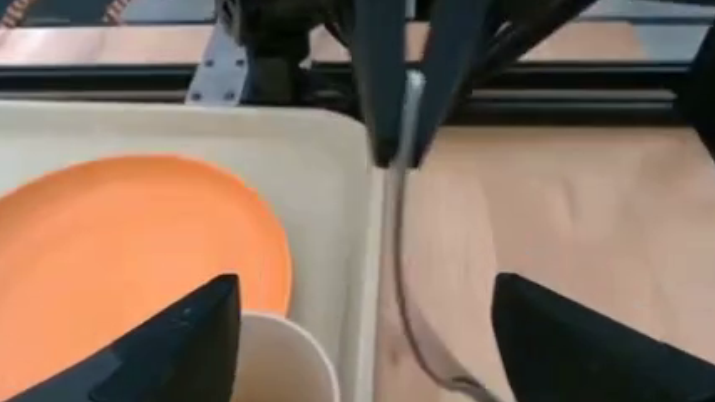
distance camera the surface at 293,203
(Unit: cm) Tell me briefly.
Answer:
The range from the camera to the surface at 293,203 is 41.0 centimeters.
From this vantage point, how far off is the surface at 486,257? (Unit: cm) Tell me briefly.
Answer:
From the lens, the surface at 486,257 is about 38.0 centimeters away.
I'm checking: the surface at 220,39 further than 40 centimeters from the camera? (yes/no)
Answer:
Yes
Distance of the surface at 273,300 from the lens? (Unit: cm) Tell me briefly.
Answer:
The depth of the surface at 273,300 is 33.4 centimeters.
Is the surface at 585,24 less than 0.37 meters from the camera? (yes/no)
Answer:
No
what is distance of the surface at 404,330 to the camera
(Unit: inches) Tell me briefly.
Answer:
In camera coordinates, the surface at 404,330 has a depth of 13.4 inches.
